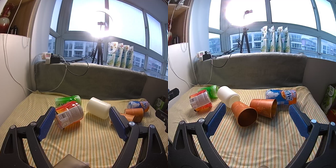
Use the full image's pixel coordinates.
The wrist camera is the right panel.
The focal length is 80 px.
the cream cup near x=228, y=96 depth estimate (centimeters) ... 29.9
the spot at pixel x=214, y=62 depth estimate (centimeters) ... 48.9
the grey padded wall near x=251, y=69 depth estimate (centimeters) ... 47.6
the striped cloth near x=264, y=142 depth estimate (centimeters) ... 17.8
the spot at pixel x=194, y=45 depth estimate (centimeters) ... 53.5
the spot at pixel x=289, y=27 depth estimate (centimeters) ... 89.4
